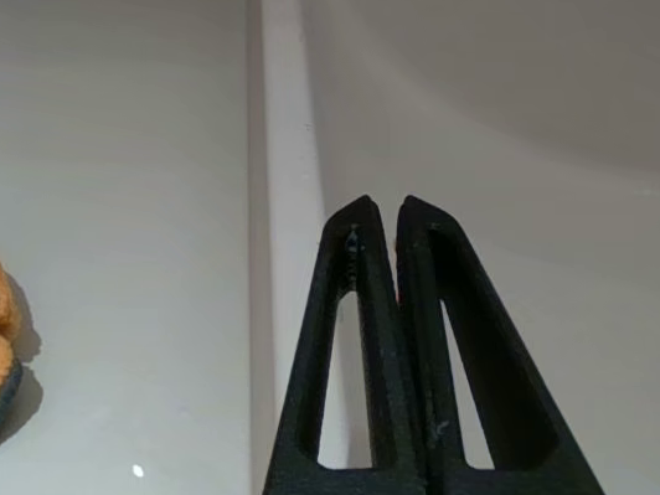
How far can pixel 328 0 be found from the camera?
0.397 meters

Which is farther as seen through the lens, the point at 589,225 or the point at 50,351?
the point at 589,225

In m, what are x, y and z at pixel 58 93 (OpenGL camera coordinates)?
(-0.128, 0.072, -0.378)

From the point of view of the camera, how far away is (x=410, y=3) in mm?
403

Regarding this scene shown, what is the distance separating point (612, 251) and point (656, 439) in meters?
0.111

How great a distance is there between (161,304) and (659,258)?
0.232 m

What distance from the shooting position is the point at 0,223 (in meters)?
0.309

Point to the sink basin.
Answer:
(639,113)

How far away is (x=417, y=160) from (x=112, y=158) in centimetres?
14.8

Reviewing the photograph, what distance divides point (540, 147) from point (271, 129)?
225 millimetres

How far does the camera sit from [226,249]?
0.307 meters

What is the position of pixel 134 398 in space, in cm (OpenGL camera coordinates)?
(-6.2, -4.8, -25.3)

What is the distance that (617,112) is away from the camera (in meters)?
0.428

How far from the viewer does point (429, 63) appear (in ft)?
1.361

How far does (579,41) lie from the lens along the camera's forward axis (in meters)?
0.415

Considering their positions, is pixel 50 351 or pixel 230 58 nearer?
pixel 50 351

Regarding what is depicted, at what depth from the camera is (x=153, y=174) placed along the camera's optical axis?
0.337 meters
